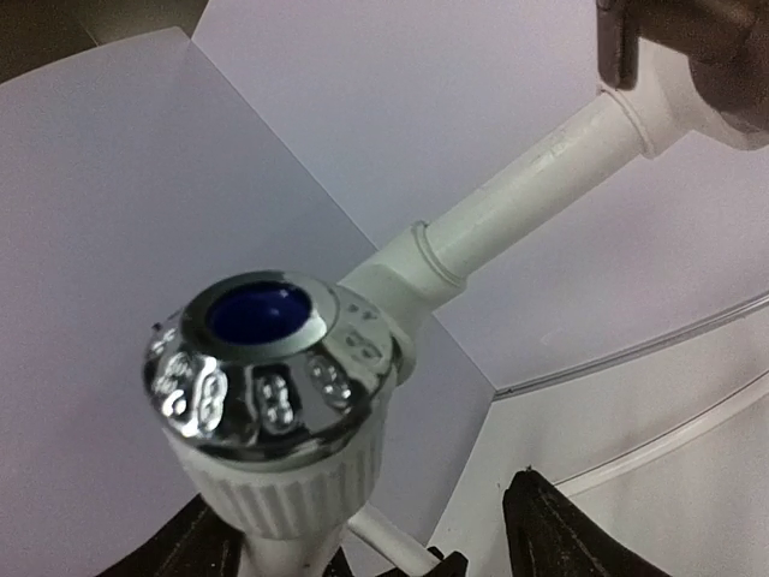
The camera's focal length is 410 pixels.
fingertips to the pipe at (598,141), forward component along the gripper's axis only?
6.5 centimeters

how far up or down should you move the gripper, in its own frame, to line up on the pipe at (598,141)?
7.9 centimeters up

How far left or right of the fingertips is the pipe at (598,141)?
7.1 centimeters right

